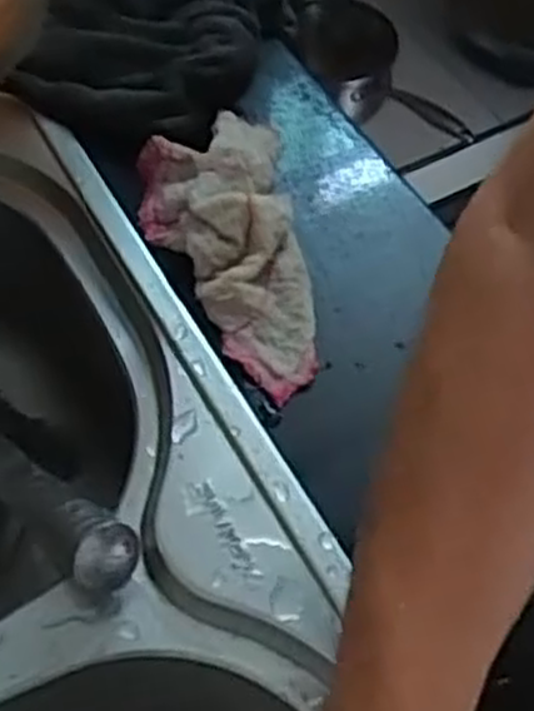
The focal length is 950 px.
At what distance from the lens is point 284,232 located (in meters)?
0.517

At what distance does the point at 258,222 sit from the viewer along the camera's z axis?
50.5 cm

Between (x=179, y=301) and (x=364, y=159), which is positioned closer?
(x=179, y=301)

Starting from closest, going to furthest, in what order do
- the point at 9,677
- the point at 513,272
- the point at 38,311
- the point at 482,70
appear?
the point at 513,272 → the point at 9,677 → the point at 38,311 → the point at 482,70

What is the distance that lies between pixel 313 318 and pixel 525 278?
192 millimetres

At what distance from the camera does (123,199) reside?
0.550m

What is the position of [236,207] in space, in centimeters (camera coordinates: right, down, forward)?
(-1.6, -7.9, 50.4)

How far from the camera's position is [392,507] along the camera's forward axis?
1.067ft

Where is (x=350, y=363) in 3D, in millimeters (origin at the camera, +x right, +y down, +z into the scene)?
(43, 4, 497)

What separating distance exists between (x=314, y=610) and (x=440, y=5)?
1.401 meters

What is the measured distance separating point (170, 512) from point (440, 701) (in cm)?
17.0

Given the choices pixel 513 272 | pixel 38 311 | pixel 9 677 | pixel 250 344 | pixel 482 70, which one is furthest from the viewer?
pixel 482 70

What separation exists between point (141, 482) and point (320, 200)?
0.194m

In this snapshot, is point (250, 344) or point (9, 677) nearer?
point (9, 677)

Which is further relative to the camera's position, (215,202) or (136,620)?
(215,202)

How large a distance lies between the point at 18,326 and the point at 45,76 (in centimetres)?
19.4

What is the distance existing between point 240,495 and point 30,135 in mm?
264

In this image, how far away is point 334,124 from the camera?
59.7 cm

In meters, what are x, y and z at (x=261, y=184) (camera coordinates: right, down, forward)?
(-0.003, -0.094, 0.519)

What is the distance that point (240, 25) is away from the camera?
1.851 feet

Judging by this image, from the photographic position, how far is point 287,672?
429 mm

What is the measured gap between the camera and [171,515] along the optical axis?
0.446 meters

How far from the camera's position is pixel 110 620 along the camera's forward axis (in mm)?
437
